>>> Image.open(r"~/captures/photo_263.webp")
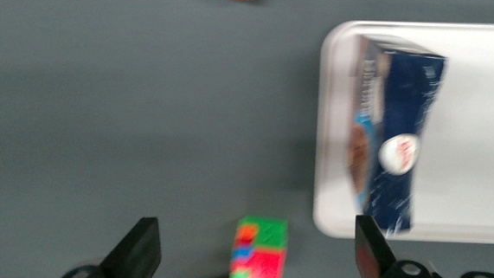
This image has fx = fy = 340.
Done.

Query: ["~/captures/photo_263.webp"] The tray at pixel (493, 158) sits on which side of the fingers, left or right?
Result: Right
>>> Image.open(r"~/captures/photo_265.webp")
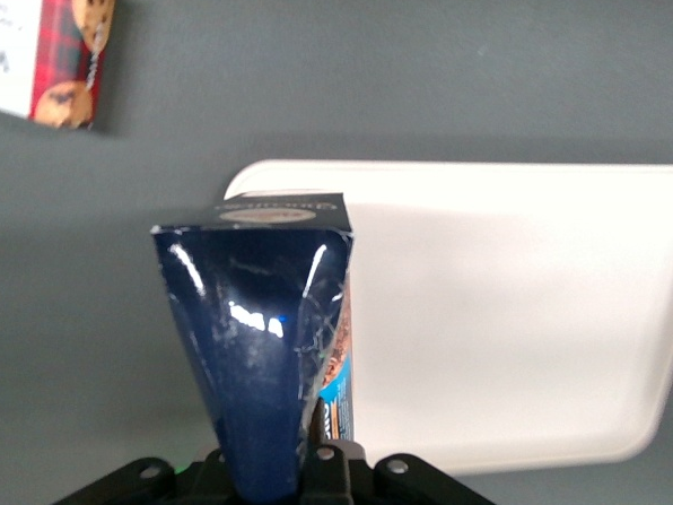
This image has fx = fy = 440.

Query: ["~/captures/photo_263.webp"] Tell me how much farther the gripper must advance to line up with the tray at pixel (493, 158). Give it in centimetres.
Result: 18 centimeters
